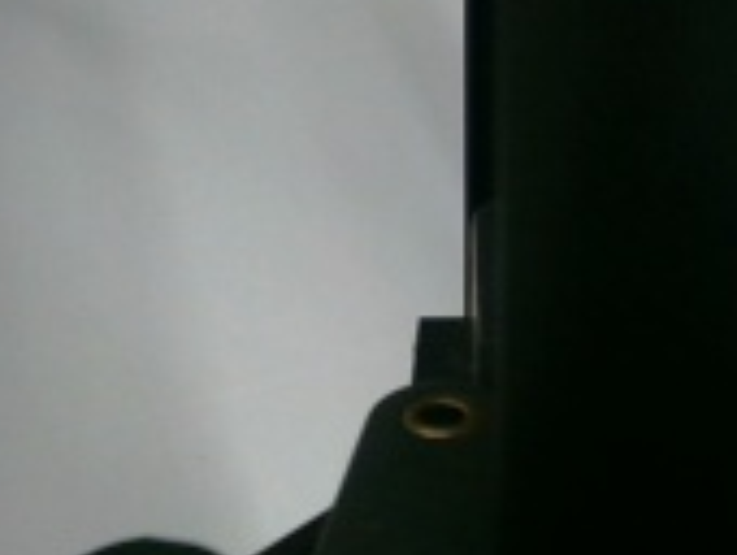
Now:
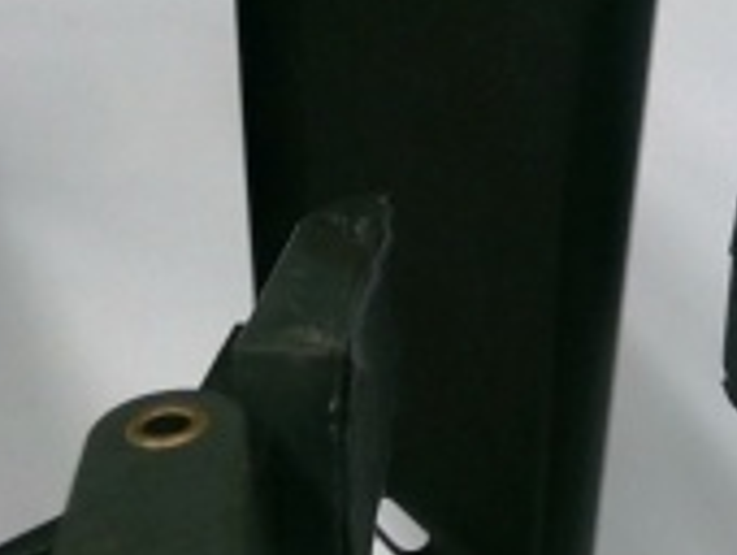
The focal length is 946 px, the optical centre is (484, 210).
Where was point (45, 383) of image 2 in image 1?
[112, 247]
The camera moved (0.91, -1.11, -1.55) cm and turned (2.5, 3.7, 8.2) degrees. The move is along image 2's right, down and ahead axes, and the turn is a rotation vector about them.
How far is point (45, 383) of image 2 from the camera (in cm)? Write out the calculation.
In image 1: (112, 247)
Lens distortion: small
Corrected for the turn = (112, 247) rotated by (-2.5, -3.7, -8.2) degrees = (51, 349)
Shift in y = 349 - 383 = -34 px
Pixels from centre = 349 - 210 = 139 px
Depth = (focal length * move down - pixels from centre * move ahead) / shift = (946 * (-1.11) - 139 * (-1.55)) / (-34) = (-1050.06 - (-215.45)) / (-34) = -834.61 / (-34) = 24.5 cm
